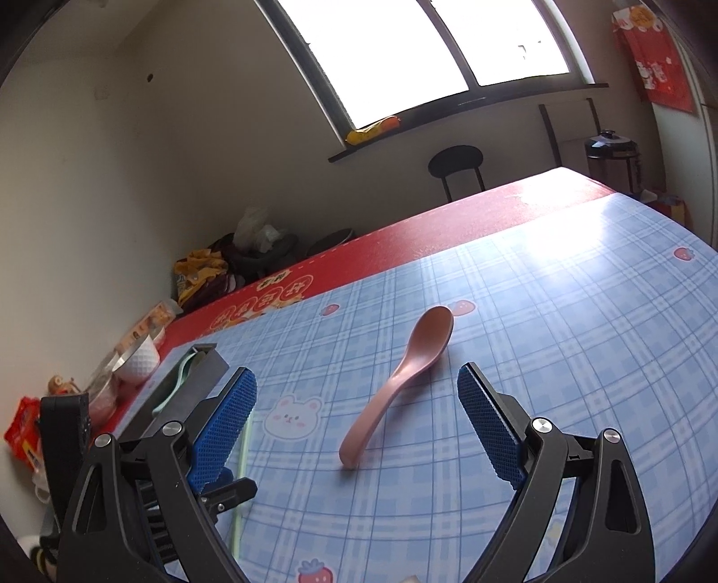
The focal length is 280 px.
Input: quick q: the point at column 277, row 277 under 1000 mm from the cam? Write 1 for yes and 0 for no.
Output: 1
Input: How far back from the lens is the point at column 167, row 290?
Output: 1032 mm
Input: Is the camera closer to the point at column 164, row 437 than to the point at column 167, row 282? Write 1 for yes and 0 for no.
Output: 1
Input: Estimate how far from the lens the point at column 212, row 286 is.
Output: 948 mm
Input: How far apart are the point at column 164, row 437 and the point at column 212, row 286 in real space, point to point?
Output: 1008 mm
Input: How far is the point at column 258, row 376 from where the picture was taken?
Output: 315 mm
